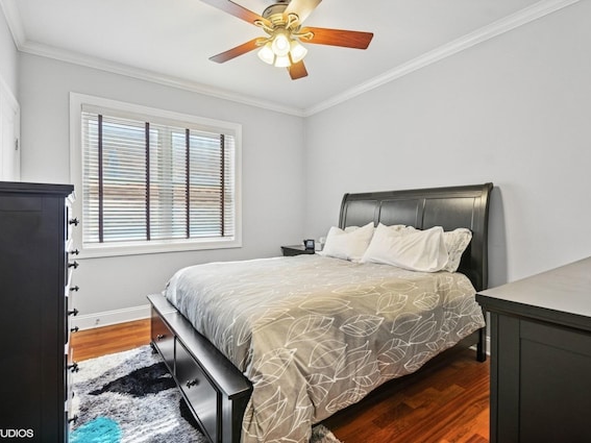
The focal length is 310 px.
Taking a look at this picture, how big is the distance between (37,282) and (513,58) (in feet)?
11.4

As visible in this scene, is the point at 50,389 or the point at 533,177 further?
the point at 533,177

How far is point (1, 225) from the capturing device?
3.24 ft

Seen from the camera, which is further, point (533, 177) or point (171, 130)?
point (171, 130)

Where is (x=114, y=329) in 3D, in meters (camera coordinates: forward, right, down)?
(3.05, -1.87, 1.11)

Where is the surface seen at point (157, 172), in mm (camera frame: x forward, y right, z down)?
(3516, -1619, -576)

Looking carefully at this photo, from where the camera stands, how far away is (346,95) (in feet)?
13.2

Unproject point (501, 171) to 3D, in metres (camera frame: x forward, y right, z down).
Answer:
(2.68, 1.74, -0.42)

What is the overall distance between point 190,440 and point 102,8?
3.05 m

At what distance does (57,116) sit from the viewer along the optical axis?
291 cm

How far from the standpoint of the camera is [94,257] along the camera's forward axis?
3.09 metres

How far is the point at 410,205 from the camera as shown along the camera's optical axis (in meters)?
3.22

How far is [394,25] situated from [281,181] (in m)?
2.45

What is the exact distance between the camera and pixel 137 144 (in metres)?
3.37

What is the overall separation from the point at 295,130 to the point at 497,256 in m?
3.15

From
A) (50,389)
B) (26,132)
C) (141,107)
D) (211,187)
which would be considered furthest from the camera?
(211,187)

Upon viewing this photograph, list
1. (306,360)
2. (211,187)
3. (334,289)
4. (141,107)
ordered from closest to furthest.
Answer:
(306,360) → (334,289) → (141,107) → (211,187)

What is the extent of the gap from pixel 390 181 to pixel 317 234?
55.4 inches

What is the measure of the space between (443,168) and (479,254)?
926mm

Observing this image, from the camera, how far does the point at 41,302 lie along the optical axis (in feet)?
3.41

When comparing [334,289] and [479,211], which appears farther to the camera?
[479,211]

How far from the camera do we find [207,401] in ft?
4.92

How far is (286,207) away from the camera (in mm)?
4608
